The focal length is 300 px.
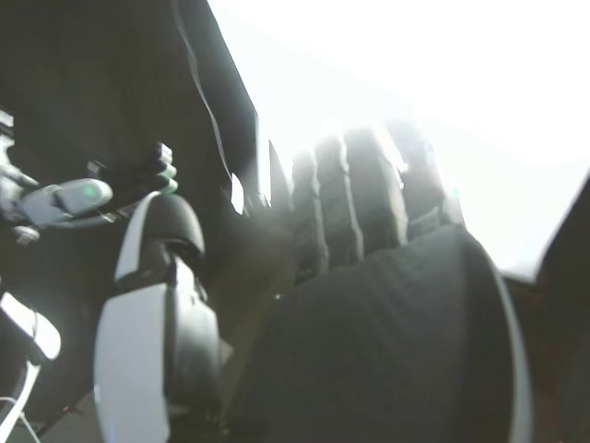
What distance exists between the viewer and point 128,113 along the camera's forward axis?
0.636 m

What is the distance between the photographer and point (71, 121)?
590 mm

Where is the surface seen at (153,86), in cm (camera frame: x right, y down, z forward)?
(-35.1, -32.4, 65.4)

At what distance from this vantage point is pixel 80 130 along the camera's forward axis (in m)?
0.601

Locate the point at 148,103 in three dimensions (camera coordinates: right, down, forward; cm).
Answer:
(-36.2, -28.7, 65.7)

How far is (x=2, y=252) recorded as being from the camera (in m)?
0.660

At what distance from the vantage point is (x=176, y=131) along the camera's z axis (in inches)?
28.15

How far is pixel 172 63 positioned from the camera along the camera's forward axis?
2.214 feet

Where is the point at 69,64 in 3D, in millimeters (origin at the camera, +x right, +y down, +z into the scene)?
(-462, -322, 557)

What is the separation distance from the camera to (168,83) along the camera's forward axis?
67.6 centimetres

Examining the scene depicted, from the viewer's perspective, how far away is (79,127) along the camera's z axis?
23.57 inches

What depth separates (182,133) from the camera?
2.386 feet
